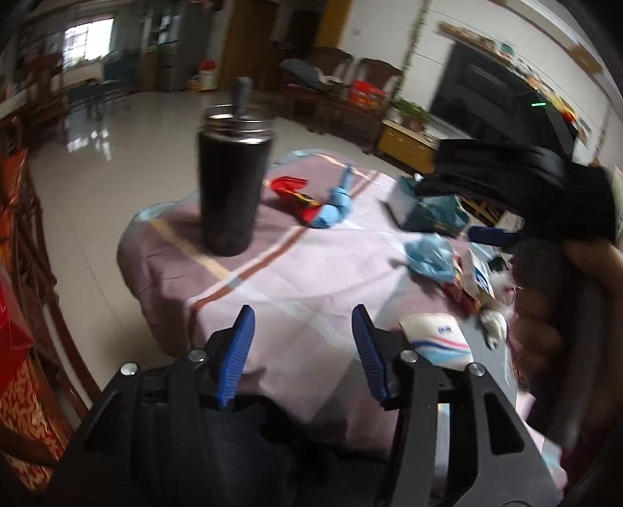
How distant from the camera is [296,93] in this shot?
2159mm

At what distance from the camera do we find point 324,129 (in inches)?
88.71

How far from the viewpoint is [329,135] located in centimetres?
232.5

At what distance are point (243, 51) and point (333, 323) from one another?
4459 millimetres

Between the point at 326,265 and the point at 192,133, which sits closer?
the point at 326,265

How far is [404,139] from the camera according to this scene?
190.0 centimetres

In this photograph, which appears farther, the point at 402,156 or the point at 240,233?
the point at 402,156

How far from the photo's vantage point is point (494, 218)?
175.3 centimetres

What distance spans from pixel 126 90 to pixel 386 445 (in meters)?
4.772

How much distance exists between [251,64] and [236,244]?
14.680 ft

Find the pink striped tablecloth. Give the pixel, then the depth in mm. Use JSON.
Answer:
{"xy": [296, 273], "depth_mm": 271}

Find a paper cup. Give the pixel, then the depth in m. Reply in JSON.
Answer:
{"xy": [440, 343], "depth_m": 0.207}

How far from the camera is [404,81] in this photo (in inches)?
75.32

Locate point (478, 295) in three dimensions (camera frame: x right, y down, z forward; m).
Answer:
(0.240, 0.060, 0.256)

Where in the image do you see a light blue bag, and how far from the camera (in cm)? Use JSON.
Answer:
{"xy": [430, 255], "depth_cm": 28.3}

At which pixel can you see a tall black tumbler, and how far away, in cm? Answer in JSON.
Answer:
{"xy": [230, 187], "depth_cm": 18.5}

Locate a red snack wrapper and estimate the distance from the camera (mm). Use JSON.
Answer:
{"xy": [294, 195], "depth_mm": 327}

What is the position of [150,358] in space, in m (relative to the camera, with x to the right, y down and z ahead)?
(-0.454, 0.323, 0.562)

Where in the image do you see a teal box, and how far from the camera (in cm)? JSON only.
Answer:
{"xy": [425, 210], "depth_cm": 34.8}

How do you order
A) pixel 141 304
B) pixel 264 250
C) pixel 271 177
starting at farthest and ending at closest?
1. pixel 271 177
2. pixel 264 250
3. pixel 141 304

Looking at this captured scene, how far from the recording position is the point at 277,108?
2.427m

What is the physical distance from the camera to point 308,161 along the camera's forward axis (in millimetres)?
505

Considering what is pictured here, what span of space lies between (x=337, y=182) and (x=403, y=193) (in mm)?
135
